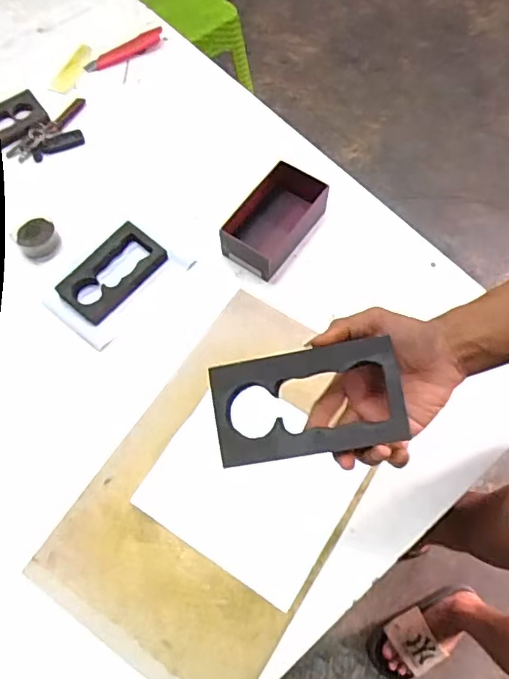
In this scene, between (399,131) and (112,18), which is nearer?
(112,18)

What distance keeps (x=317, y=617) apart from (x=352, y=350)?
0.351 metres

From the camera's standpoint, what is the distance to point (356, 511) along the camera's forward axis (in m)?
0.634

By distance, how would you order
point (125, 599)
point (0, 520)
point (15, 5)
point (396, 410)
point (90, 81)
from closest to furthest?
1. point (396, 410)
2. point (125, 599)
3. point (0, 520)
4. point (90, 81)
5. point (15, 5)

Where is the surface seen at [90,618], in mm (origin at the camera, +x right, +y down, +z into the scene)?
(-185, 313, 602)

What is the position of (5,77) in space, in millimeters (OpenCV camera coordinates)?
(-493, -520, 1051)

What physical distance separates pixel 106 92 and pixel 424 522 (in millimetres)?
917

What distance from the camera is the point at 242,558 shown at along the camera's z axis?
0.626 meters

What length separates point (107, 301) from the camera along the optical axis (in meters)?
0.765

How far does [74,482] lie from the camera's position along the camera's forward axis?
2.304ft

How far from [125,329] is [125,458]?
0.189 metres

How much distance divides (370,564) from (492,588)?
2.640 ft

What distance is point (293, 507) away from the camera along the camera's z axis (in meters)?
0.649

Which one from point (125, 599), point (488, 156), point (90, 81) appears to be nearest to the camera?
point (125, 599)

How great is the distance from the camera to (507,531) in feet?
2.290

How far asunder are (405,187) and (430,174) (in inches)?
4.07

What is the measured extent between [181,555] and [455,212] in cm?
145.2

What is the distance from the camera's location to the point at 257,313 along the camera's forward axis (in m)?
0.741

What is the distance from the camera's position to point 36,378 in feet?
2.508

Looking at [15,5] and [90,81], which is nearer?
[90,81]

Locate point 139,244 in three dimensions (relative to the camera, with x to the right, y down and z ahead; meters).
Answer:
(-0.174, -0.145, 0.807)

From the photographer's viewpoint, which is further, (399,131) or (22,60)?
(399,131)

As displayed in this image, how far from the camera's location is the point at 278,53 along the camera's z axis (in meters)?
2.268
